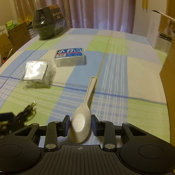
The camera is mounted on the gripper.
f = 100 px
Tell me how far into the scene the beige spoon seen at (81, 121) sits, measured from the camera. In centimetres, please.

It's roughly 13.1 centimetres from the lens.

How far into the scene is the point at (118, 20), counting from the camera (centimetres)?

It's about 107.6 centimetres away.

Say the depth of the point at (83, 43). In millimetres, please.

Roughly 378 millimetres from the viewpoint.

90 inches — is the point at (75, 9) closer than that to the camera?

Yes.

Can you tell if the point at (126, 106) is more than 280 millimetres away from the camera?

No.

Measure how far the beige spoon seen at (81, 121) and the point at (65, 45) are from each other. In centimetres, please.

About 32.8 centimetres.

